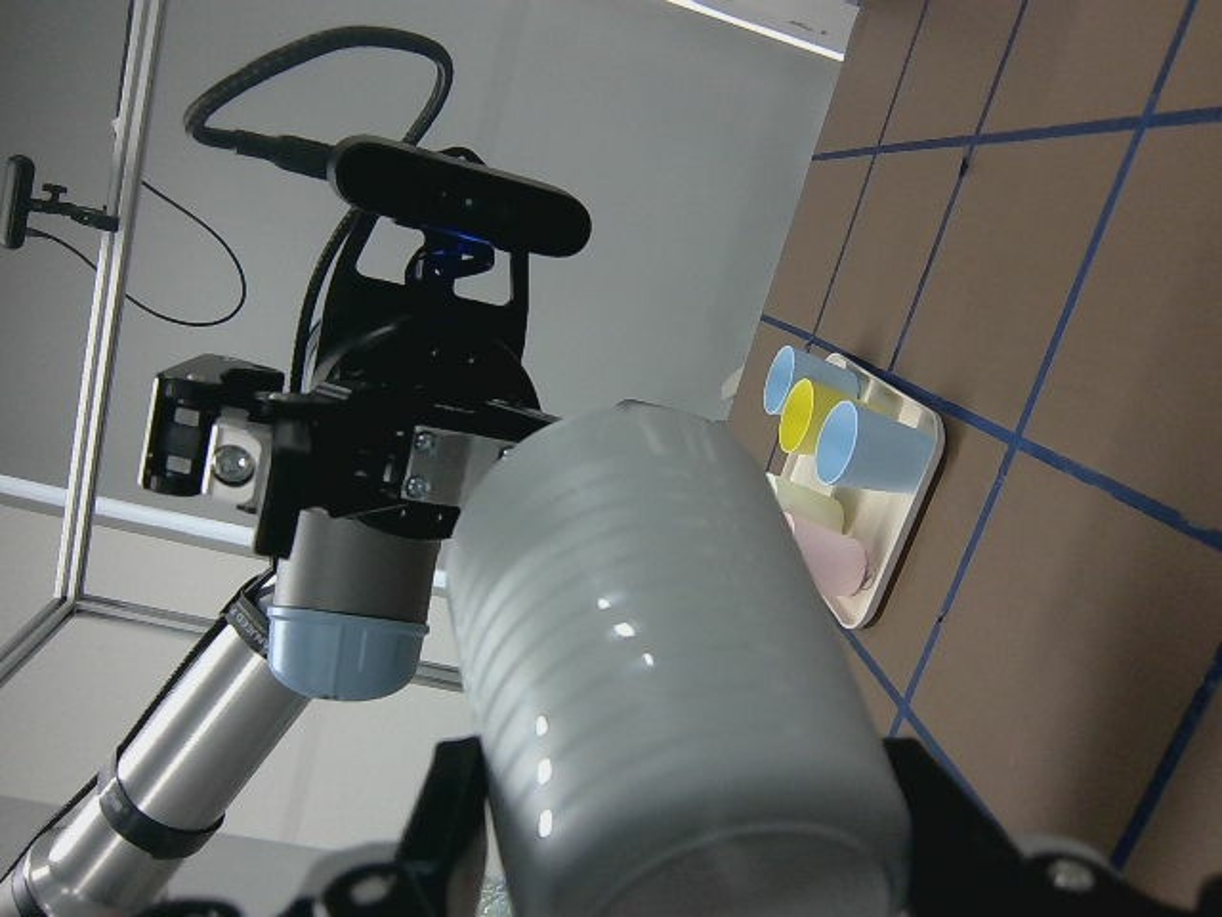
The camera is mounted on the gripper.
How wide should I open the fingers to get around the IKEA cup @ <867, 449>?
I'd estimate 6 centimeters.
In this picture, how far from the camera is the IKEA cup @ <867, 449>?
Depth: 76 centimeters.
Measure the IKEA cup @ <867, 449> for me, longest side.
around 10 centimeters
